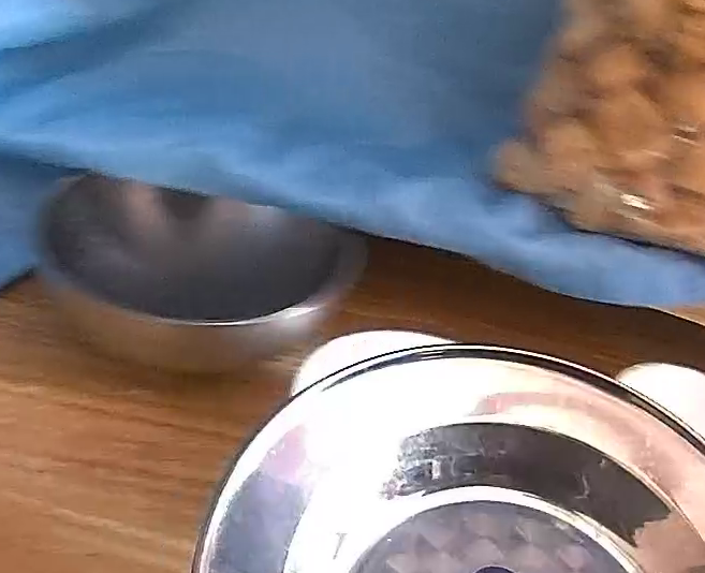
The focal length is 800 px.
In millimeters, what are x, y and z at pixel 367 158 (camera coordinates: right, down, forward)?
(7, -53, 327)

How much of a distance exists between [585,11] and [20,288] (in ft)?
0.865

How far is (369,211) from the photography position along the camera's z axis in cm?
31.2

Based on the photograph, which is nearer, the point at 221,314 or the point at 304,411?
the point at 304,411

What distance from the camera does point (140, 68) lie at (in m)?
0.338

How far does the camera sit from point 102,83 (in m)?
0.332

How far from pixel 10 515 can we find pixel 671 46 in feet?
0.949

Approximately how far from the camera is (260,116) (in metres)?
0.337

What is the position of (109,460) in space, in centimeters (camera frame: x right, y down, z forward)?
(-8.5, 6.0, 26.8)

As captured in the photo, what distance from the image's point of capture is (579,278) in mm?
317

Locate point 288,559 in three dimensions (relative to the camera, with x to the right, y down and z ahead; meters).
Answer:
(-0.013, 0.056, 0.160)

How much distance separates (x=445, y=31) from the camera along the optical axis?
35.3cm

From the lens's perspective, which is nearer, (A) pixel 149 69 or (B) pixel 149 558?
(B) pixel 149 558

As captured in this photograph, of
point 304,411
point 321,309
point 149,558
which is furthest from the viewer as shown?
point 321,309

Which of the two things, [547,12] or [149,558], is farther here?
[547,12]

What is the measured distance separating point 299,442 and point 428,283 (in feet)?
0.747

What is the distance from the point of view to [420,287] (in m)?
0.389

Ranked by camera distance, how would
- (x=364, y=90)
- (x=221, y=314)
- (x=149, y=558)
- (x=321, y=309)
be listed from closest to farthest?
(x=149, y=558)
(x=321, y=309)
(x=221, y=314)
(x=364, y=90)

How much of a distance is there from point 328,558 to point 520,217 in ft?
0.618

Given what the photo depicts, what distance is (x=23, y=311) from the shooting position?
1.056ft

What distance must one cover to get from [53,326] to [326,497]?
0.189 m

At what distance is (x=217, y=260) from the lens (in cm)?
33.0

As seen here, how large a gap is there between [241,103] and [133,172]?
56 mm
